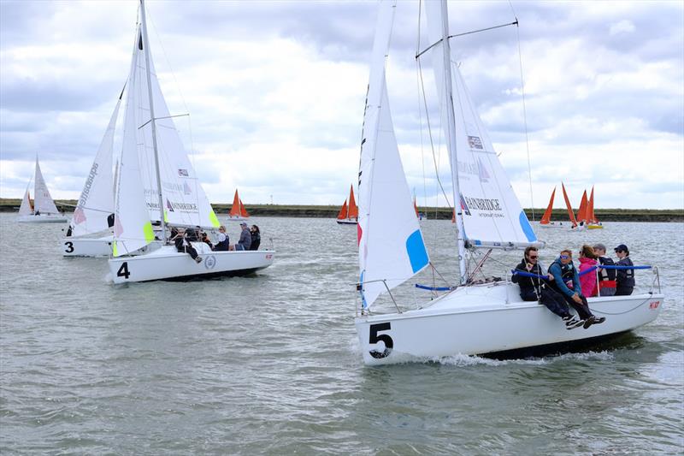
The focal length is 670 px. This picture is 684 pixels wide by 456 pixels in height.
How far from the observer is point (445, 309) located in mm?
9578

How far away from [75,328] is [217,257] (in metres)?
7.53

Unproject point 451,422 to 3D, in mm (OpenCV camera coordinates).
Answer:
(1270, 2243, 7730)

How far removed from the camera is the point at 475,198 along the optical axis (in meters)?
10.8

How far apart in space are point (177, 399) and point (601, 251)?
752cm

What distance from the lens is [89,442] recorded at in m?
6.92

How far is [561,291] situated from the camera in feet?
32.9

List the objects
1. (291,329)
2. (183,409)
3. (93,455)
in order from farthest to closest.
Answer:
(291,329)
(183,409)
(93,455)

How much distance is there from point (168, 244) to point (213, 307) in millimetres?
5688

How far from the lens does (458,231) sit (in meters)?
10.7

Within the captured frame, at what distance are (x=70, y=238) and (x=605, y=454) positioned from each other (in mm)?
26215

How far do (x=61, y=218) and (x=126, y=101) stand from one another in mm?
49593

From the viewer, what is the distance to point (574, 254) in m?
35.2

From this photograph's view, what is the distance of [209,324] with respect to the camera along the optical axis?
1357 cm

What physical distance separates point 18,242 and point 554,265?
3659cm

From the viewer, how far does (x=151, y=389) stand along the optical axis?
880 centimetres

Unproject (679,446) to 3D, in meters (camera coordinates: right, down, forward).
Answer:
(3.58, 2.31, 7.10)

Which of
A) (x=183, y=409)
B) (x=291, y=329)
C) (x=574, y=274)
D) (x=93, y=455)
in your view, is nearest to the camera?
(x=93, y=455)

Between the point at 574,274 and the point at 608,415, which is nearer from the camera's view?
the point at 608,415

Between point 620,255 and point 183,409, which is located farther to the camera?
point 620,255

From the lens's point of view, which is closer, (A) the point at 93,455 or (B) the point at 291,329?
(A) the point at 93,455

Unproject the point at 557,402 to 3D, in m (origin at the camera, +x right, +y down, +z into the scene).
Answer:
(2.75, 2.22, 8.52)

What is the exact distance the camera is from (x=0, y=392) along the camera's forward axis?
8.51m
